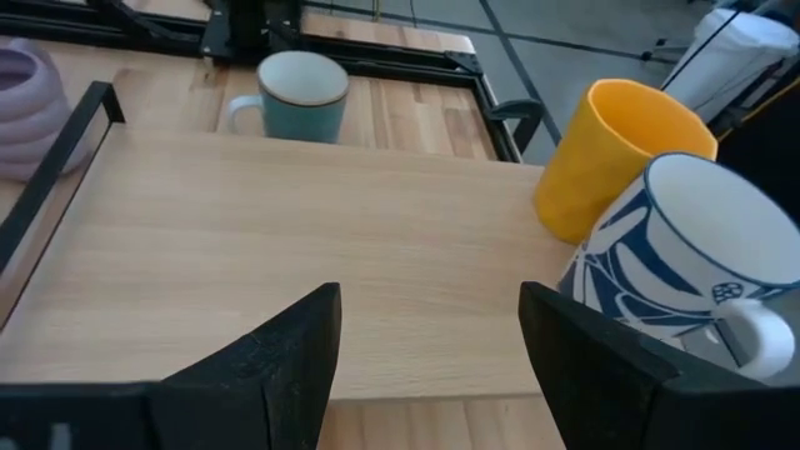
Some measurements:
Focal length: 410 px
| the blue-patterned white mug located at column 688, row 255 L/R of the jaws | Right. |
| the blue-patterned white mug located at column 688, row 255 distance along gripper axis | 0.072 metres. |
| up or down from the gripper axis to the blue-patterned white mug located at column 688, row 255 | Down. |
